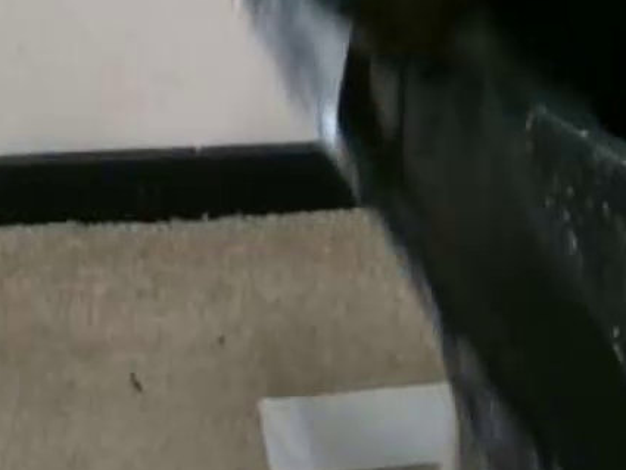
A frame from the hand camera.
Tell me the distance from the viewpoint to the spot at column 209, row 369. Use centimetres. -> ~55.0 centimetres
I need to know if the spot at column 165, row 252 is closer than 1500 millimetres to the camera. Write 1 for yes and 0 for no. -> 1
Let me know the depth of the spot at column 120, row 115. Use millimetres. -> ~592 millimetres
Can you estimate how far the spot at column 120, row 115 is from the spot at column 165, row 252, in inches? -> ~3.8 inches
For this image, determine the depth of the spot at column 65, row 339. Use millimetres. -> ~540 millimetres
